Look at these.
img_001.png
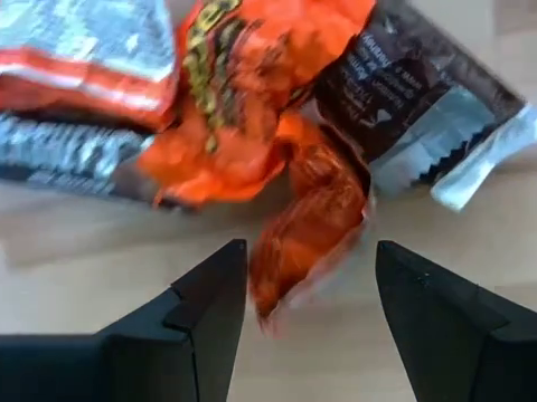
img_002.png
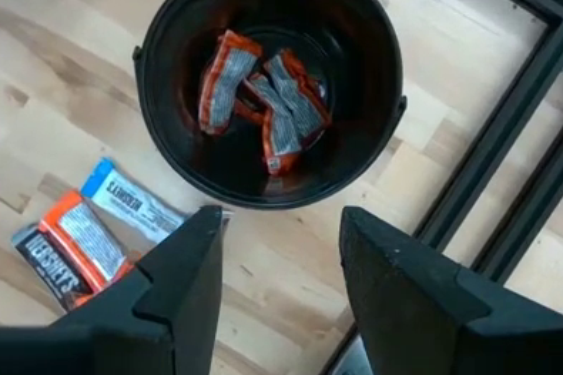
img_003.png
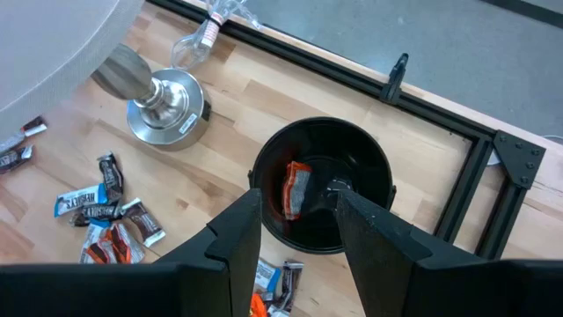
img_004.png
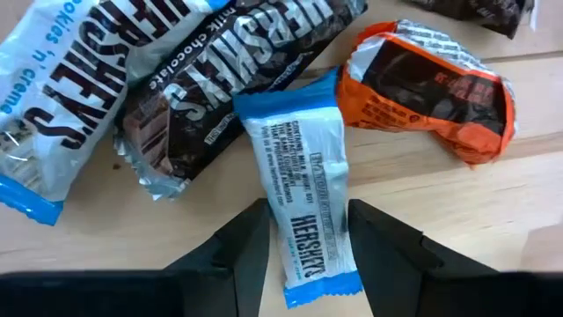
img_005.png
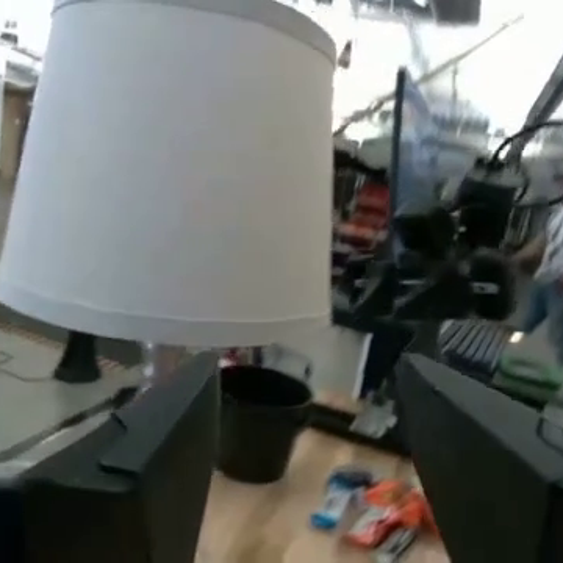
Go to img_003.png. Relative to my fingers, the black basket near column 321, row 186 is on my right.
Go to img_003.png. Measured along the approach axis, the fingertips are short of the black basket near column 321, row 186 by 27.8 centimetres.
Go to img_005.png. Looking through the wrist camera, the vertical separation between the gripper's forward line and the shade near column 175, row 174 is 1.5 centimetres up.
